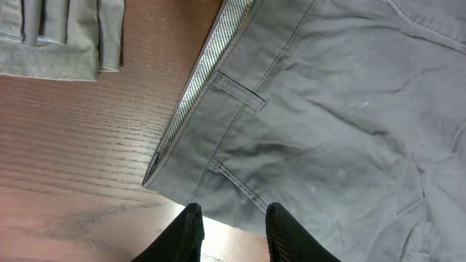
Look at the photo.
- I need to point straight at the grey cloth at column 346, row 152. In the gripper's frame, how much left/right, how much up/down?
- 111 millimeters right, 50 millimeters down
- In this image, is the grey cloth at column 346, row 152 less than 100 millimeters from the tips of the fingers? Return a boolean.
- False
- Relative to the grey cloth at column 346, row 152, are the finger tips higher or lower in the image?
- Lower
